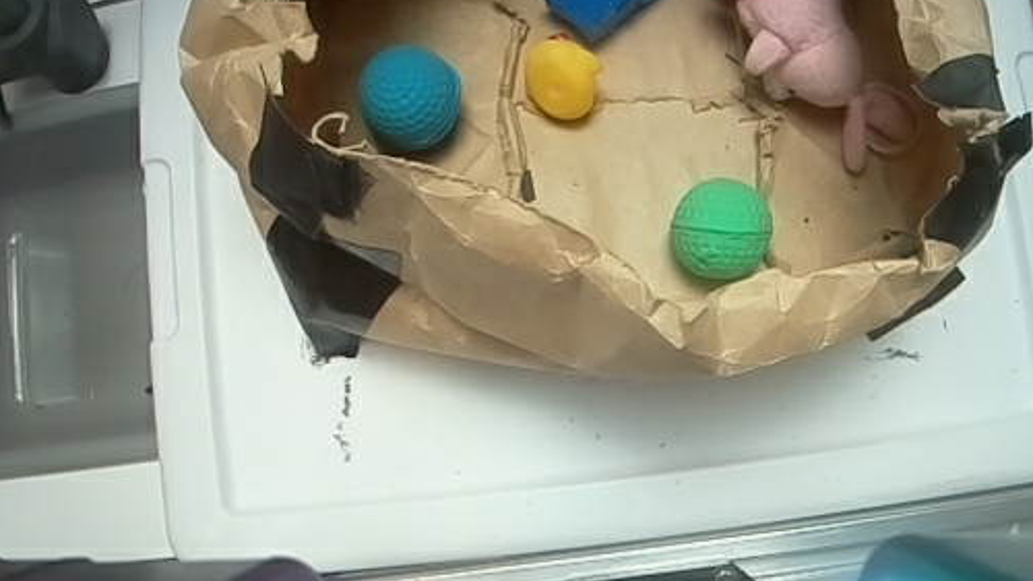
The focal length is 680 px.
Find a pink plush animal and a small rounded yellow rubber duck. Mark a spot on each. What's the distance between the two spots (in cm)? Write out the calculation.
Pink plush animal: at (804, 54), depth ≈ 26.6 cm
Small rounded yellow rubber duck: at (560, 69), depth ≈ 27.8 cm
Offset across the image ≈ 9.7 cm
Depth offset = 27.8 − 26.6 = 1.2 cm
Straight-line distance = √(offset across the image² + depth offset²) = √(9.7² + 1.2²) = 9.8 cm
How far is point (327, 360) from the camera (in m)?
0.300
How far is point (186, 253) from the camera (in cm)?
30.7
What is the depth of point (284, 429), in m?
0.299
